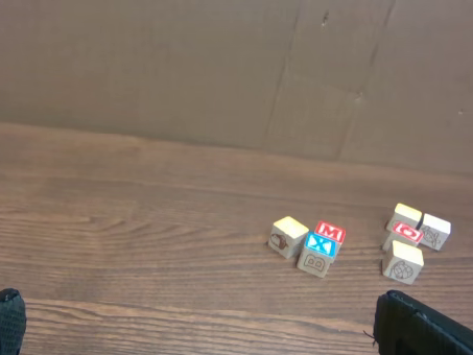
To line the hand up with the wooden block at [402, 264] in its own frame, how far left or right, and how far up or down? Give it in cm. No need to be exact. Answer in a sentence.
Aligning the claw with the wooden block at [402, 264] in the gripper frame takes 22cm to the right and 16cm down.
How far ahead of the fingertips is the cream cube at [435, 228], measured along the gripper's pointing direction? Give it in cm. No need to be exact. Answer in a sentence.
Counting only the direction the gripper points, the cream cube at [435, 228] is ahead of the jaw tips by 28cm.
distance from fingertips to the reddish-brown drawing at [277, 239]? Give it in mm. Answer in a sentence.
The gap between the jaw tips and the reddish-brown drawing at [277, 239] is about 295mm.
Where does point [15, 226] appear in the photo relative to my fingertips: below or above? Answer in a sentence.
Point [15, 226] appears above the fingertips in the photo.
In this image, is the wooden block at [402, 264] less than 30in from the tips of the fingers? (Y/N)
Y
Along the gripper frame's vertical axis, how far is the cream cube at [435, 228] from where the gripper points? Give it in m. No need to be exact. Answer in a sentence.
For the arm to point straight at the cream cube at [435, 228], its up/down shift in the tool frame is 0.16m down.
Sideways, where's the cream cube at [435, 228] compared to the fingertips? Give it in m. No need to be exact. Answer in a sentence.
In the left-right direction, the cream cube at [435, 228] is displaced from the claw by 0.30m to the right.
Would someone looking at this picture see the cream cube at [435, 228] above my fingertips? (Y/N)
Y.
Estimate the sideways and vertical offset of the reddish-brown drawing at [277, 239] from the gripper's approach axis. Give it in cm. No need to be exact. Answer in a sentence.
To line the gripper up with the reddish-brown drawing at [277, 239] in its own frame, it should move 9cm to the right and 14cm down.
